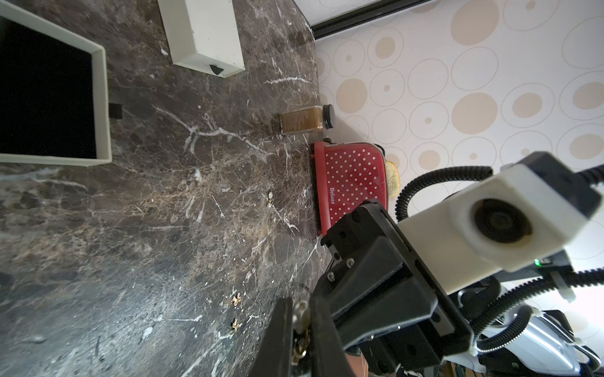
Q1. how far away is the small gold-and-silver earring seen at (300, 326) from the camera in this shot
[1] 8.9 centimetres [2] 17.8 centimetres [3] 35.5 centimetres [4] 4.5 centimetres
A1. 1

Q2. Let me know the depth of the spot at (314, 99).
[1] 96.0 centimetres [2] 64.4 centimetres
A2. 2

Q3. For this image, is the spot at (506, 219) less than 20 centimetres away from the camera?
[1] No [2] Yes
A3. 2

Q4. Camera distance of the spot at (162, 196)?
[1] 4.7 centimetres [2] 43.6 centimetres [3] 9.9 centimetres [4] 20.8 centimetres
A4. 4

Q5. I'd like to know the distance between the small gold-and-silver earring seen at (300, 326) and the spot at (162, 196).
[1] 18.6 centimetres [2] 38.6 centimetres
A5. 1

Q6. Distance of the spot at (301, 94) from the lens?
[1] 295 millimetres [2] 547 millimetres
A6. 2

